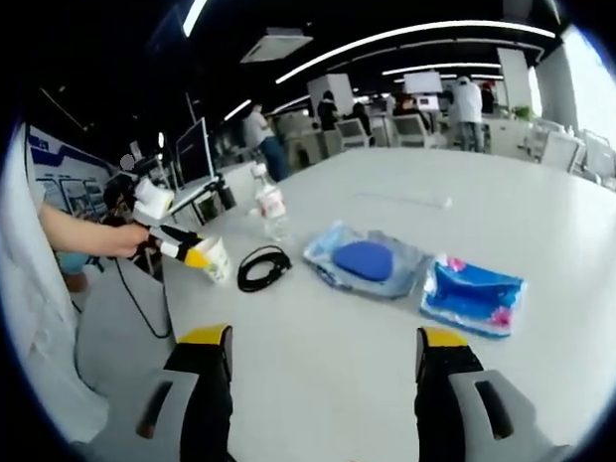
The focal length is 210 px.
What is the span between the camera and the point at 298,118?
452.1cm

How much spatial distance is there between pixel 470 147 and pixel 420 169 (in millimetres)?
2281

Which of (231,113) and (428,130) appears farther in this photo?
(231,113)

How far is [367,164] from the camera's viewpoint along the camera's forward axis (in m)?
0.841

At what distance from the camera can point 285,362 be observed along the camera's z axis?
220 mm

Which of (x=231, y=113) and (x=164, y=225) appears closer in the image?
(x=164, y=225)

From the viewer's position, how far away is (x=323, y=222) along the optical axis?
50.1cm

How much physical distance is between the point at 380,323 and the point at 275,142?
3.251 meters

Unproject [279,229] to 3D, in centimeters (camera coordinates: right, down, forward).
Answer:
(-6.3, -0.5, 46.9)

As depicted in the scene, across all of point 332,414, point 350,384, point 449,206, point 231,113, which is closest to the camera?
point 332,414

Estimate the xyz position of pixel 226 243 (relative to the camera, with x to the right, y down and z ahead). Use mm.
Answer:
(-232, 35, 561)

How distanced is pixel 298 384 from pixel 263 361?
0.194 feet

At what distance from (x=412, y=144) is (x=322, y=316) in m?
2.734

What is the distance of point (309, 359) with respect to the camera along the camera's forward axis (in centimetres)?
21.6

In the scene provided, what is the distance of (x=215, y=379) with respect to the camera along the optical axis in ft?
0.200

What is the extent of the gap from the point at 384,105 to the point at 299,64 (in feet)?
7.719

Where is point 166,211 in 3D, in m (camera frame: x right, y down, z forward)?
(-0.263, -0.038, 0.324)

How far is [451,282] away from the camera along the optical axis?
21.1cm

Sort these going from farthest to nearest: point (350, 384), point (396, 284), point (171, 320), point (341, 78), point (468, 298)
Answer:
point (341, 78)
point (171, 320)
point (396, 284)
point (468, 298)
point (350, 384)

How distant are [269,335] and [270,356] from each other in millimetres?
34

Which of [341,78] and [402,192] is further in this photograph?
[341,78]

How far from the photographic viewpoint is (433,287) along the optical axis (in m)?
0.223

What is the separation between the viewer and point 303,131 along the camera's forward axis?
4.606m
